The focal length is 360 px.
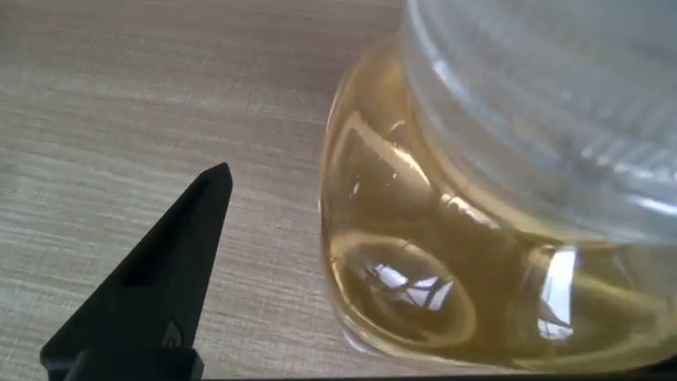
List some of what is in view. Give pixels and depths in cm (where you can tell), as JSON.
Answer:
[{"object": "lid", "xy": [564, 94]}, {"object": "amber-filled jar", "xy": [433, 248], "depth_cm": 19.0}]

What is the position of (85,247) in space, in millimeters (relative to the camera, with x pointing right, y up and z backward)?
(-138, -31, -198)

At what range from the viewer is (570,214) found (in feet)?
0.66

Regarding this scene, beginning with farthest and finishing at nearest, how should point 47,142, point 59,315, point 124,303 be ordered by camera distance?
point 47,142 → point 59,315 → point 124,303

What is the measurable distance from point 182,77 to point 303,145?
0.337 feet

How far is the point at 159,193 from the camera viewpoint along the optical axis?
21.0 centimetres

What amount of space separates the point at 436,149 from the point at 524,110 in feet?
0.20

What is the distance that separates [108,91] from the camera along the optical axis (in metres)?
0.24

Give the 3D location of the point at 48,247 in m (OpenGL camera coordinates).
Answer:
(-0.159, -0.031, -0.199)

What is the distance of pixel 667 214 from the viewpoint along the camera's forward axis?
0.644ft

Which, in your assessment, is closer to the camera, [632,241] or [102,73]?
[632,241]

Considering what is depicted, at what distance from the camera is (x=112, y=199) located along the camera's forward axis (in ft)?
0.69

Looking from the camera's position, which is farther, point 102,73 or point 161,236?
point 102,73

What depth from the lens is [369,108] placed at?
22.8 cm

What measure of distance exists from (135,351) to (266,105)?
190 mm

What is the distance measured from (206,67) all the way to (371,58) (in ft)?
0.37

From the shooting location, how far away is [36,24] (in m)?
0.28

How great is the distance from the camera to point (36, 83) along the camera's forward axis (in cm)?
25.1
